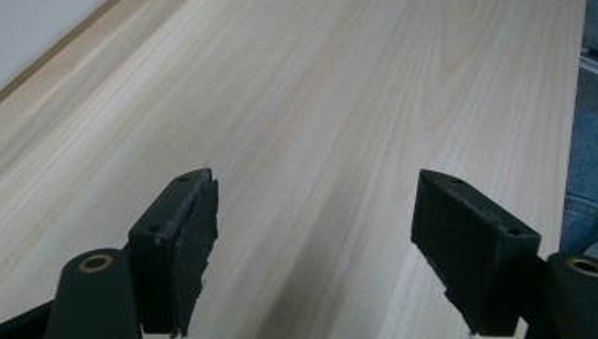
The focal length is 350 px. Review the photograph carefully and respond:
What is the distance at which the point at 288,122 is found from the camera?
0.17 metres

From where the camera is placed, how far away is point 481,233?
2.98 inches

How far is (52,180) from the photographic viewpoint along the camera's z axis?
0.14m

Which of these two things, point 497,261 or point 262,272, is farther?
point 262,272

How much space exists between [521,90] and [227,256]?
17.9 centimetres

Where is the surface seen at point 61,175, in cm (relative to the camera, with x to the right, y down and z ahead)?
(-9.9, 0.3, 14.0)

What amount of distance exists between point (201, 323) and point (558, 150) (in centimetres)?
18.8

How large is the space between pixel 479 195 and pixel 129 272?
7.9 cm

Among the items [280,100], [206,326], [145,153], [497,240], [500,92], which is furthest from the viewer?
[500,92]

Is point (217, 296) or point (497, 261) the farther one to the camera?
point (217, 296)

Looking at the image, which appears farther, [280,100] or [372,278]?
[280,100]

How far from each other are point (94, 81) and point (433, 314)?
182 mm

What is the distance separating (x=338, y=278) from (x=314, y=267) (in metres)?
0.01

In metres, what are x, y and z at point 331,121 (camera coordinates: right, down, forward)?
(0.016, -0.023, 0.170)

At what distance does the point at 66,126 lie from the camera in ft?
0.49

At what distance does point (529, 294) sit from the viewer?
7.1cm

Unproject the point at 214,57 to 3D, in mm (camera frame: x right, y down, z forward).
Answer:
(-44, -58, 178)

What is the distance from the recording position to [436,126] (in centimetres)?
17.7

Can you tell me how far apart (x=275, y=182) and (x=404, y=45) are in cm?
11.3

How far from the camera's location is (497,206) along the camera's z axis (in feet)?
0.26

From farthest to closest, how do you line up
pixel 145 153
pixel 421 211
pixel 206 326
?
pixel 145 153 > pixel 206 326 > pixel 421 211

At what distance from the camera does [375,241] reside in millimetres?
147

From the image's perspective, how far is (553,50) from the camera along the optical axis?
21.4 cm
